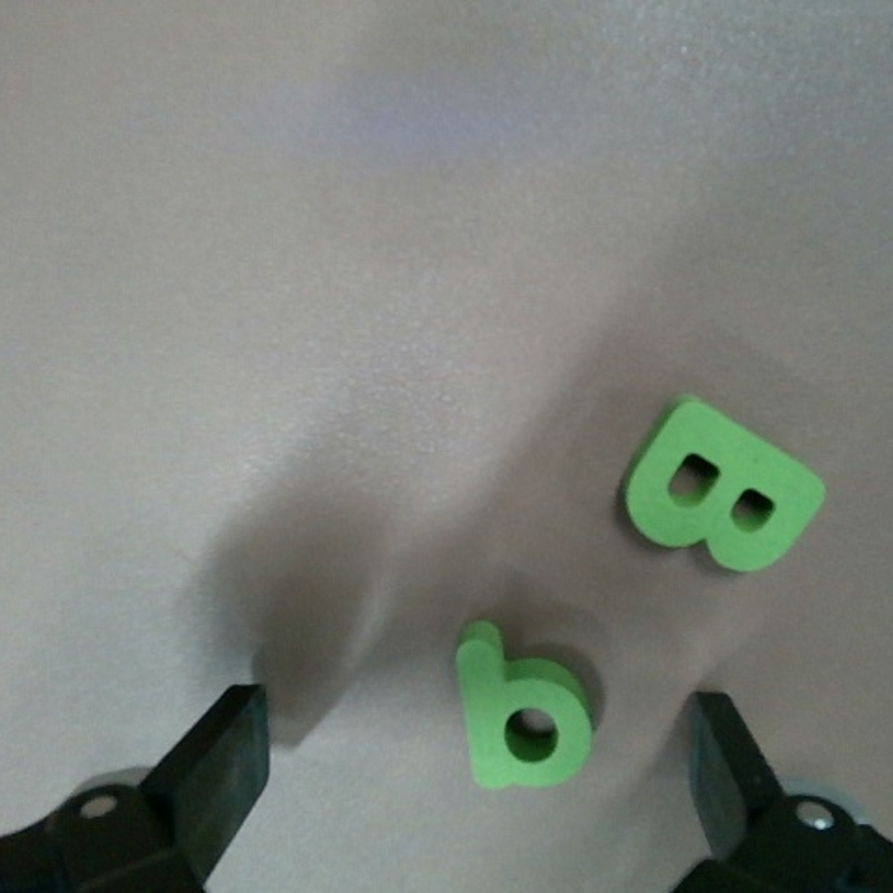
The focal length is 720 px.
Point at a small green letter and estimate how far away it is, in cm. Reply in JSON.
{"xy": [501, 687], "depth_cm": 13.7}
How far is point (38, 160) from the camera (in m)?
0.127
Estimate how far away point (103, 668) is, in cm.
15.1
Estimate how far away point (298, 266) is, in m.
0.129
